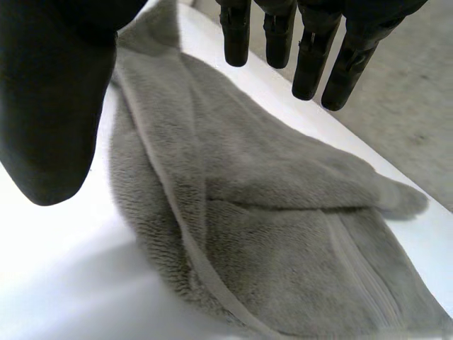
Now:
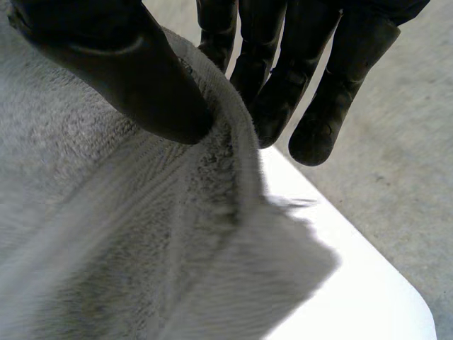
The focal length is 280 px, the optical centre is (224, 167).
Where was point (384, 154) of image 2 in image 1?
out of view
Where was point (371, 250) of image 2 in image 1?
out of view
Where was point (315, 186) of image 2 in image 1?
[447, 208]
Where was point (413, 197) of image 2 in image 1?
out of view
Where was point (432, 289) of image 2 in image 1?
out of view
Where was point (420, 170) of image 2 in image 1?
out of view
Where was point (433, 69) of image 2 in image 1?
out of view
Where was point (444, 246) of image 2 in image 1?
out of view
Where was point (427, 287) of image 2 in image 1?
out of view
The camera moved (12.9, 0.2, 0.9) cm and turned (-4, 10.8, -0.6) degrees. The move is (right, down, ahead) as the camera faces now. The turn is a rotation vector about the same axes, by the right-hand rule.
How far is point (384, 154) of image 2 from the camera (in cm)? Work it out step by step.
In image 1: out of view, so can't triangulate
Depth ≈ 53.1 cm
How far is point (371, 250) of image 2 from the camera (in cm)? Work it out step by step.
In image 1: out of view, so can't triangulate
Depth ≈ 55.2 cm
